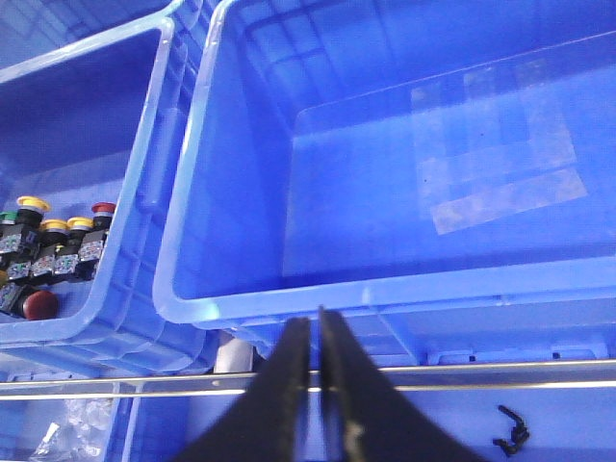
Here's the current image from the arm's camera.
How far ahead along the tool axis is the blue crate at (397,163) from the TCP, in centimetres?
38.0 cm
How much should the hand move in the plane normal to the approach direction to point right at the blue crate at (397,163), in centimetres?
Right: 8.9 cm, down: 4.5 cm
